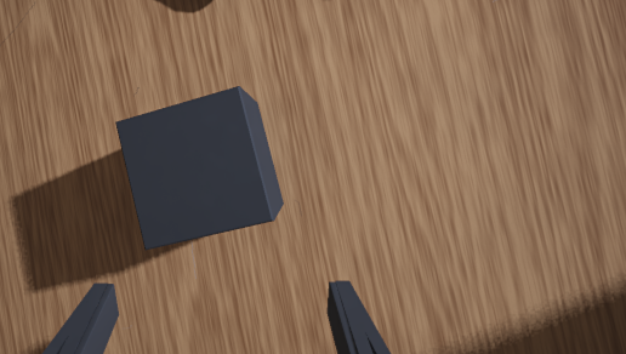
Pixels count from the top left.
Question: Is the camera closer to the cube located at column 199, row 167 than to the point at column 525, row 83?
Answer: yes

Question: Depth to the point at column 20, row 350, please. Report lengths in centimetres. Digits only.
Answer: 21.4

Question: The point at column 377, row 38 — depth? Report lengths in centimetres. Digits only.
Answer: 20.6

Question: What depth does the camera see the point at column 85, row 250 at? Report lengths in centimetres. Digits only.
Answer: 21.1

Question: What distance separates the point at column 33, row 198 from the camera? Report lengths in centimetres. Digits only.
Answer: 20.9

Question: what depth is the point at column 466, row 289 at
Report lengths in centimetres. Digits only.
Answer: 21.4

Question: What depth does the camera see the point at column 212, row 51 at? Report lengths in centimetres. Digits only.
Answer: 20.5

